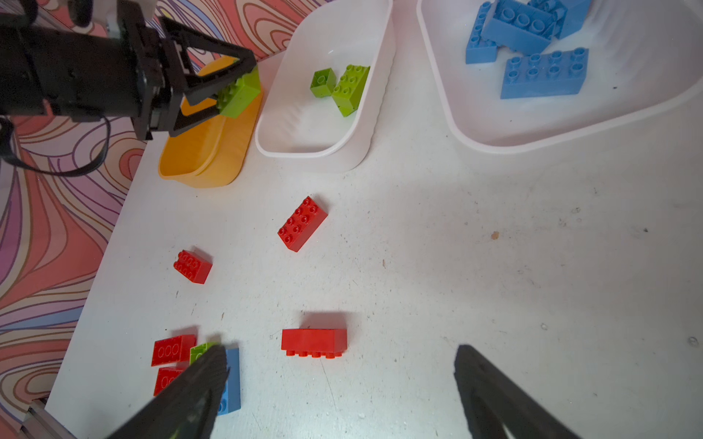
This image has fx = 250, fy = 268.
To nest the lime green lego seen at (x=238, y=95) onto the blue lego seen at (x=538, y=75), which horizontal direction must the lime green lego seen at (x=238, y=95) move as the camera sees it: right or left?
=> Right
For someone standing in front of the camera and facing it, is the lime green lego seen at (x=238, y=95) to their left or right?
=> Right
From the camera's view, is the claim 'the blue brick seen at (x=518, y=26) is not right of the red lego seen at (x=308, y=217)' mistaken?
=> Yes
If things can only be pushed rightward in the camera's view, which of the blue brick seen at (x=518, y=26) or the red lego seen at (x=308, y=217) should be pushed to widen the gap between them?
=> The blue brick
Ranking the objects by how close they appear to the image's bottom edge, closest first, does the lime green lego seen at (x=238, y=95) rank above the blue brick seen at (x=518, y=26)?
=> Yes
